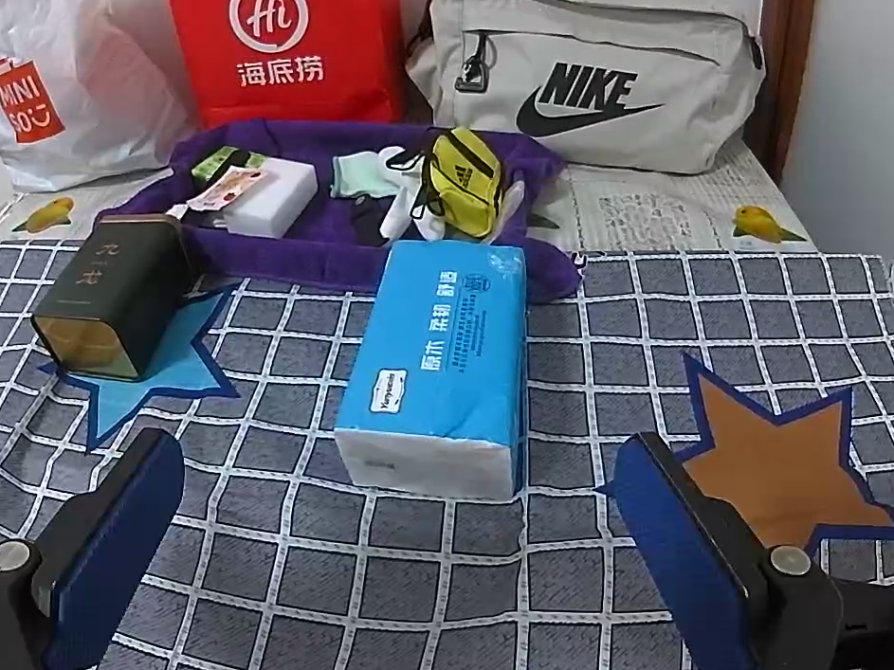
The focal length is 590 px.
Moving the purple cloth tray at (x=294, y=258) over to the blue tissue pack requires a horizontal shift in the frame to the right.
the on-screen vertical direction for getting the purple cloth tray at (x=294, y=258) to the blue tissue pack is down
If the dark tea tin at (x=114, y=296) were picked up and set down at the blue tissue pack, it would have traveled across the image to the right.
In distance from the camera, the blue tissue pack compared with the purple cloth tray at (x=294, y=258) is closer.
